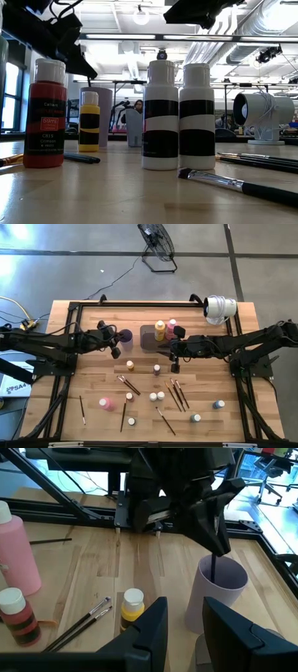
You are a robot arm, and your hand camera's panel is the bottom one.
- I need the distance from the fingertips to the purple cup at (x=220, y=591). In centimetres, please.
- 19.8 cm.
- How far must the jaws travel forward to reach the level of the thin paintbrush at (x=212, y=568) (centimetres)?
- 22.4 cm.
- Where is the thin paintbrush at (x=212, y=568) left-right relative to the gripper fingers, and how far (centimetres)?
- 6.0 cm to the right.
